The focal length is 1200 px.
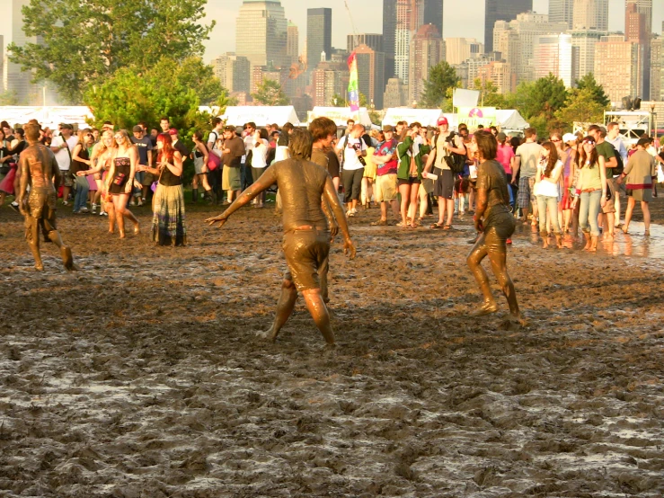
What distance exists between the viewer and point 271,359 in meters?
8.63

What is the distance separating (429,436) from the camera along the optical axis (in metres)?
6.43

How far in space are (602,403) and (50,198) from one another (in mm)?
8286

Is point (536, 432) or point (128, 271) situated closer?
point (536, 432)

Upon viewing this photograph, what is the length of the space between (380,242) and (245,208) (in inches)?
333

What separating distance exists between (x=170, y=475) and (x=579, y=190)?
12978 millimetres

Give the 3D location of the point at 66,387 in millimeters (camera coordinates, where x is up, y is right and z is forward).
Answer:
(-880, -1680, 7594)

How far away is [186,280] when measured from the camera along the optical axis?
13.2 m

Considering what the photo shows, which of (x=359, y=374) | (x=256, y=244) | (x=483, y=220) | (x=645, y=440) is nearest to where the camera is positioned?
(x=645, y=440)

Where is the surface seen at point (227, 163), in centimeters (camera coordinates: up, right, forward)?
(186, -226, 2592)

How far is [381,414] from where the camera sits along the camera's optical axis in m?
6.92

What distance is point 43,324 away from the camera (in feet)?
33.2

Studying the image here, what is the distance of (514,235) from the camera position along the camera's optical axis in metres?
19.5

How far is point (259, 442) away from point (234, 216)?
672 inches

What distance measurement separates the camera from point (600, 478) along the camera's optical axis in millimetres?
5633

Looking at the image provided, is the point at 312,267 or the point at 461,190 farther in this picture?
the point at 461,190

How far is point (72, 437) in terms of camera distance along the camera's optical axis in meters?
6.32

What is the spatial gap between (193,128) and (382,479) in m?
23.7

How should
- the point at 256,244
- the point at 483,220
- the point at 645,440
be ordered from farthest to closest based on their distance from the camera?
the point at 256,244 → the point at 483,220 → the point at 645,440

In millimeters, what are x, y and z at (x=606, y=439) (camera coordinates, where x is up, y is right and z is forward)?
(-1014, 1468, 6395)

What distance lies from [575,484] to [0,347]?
5050 mm

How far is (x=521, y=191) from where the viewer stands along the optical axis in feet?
68.7

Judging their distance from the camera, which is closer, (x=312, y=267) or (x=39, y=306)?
(x=312, y=267)
